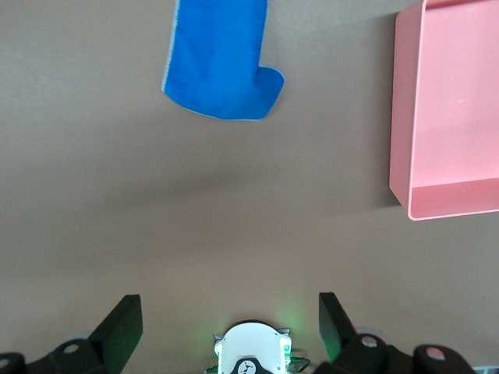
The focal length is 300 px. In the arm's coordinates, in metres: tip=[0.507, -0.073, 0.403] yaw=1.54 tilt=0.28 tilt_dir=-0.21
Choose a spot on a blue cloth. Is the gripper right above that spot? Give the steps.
Blue cloth: pixel (215, 78)
Going straight down, the gripper lands at: (253, 135)
Error right in the picture ≈ -0.064 m
Error up in the picture ≈ 0.096 m
Picture right, in the arm's axes = (cos(yaw), sin(yaw)) = (cos(1.54), sin(1.54)) = (0.031, 1.000)
Picture up, in the arm's axes = (-sin(yaw), cos(yaw)) = (-1.000, 0.031)
Move = error right × picture right + error up × picture up = -0.064 × (0.031, 1.000) + 0.096 × (-1.000, 0.031) = (-0.098, -0.061) m
Goal = tip + move = (0.507, -0.073) + (-0.098, -0.061) = (0.409, -0.134) m
Distance to move = √((-0.098)² + (-0.061)²) = 0.115 m
Lined up (within 0.02 m)? 0.115 ≥ 0.02, so no
